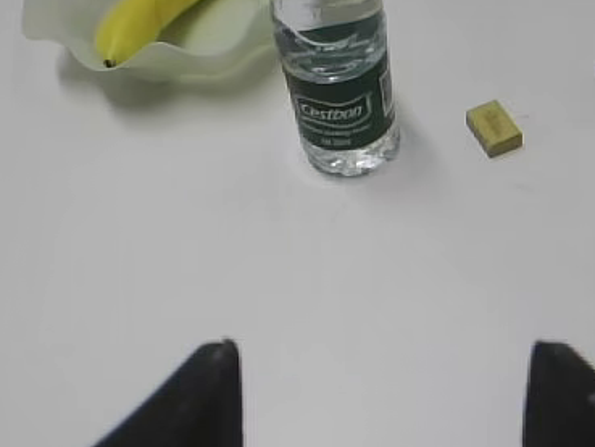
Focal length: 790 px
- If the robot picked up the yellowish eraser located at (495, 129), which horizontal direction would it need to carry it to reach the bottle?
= left
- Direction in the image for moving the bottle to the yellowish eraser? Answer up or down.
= down
